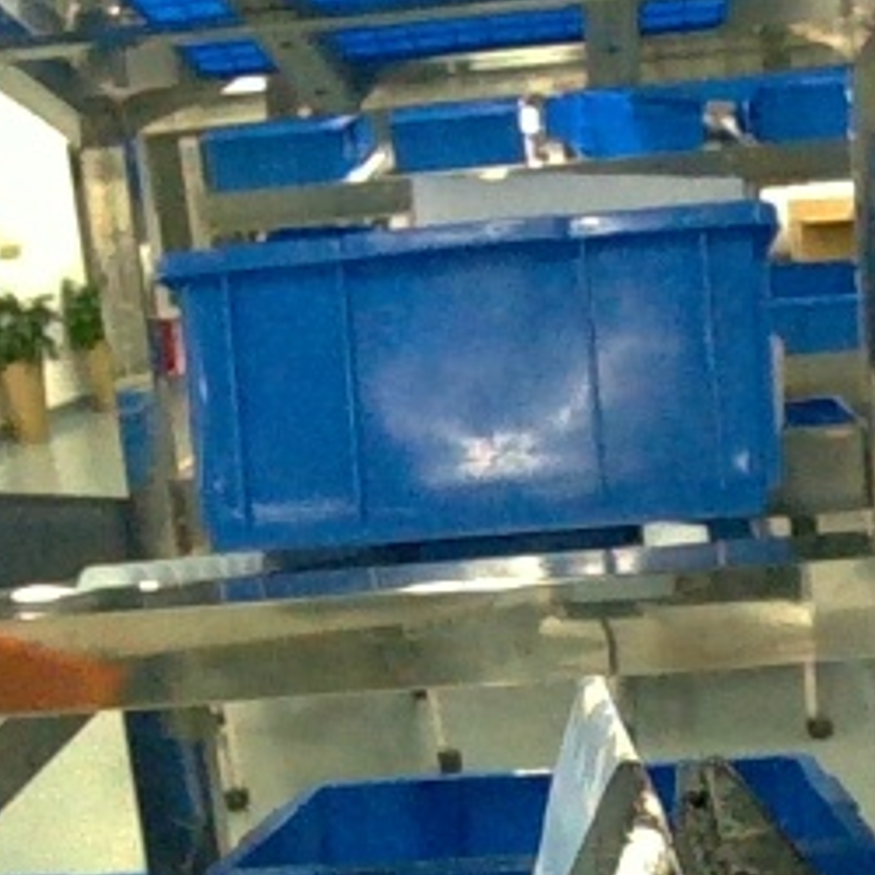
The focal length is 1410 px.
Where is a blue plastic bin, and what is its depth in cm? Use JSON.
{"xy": [495, 376], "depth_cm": 79.7}
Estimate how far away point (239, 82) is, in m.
1.177
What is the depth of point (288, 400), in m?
0.807
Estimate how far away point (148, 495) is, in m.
1.202
